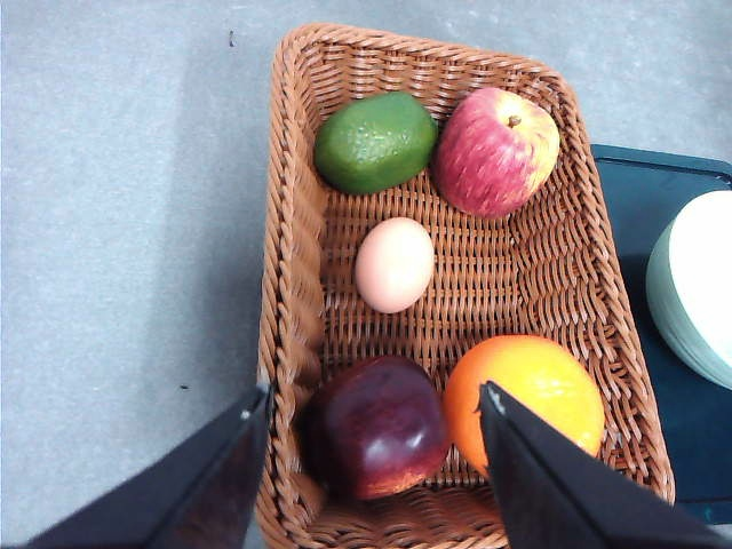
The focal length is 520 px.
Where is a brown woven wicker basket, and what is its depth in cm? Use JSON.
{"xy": [534, 271], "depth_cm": 33.2}
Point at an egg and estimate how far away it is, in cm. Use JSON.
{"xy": [395, 260], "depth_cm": 28.4}
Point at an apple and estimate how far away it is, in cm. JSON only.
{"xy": [496, 154], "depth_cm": 29.3}
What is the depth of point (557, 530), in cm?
8.2
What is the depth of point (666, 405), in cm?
34.0
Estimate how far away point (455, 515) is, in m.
0.244
